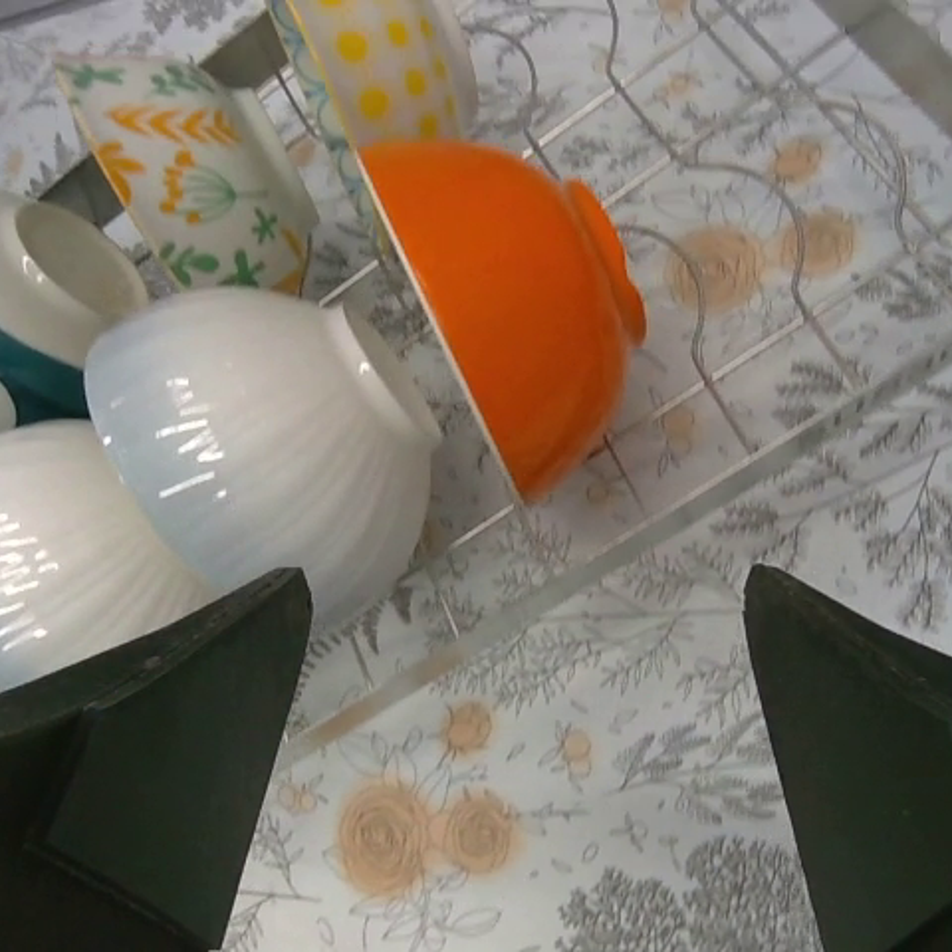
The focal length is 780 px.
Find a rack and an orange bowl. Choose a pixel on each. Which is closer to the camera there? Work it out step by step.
Rack: at (812, 256), depth ≈ 30.5 cm
Orange bowl: at (512, 252), depth ≈ 19.7 cm
Depths: 19.7 < 30.5
Closer to the camera: orange bowl
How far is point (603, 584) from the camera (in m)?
0.303
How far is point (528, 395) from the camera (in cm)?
20.0
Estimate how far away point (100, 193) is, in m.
0.345
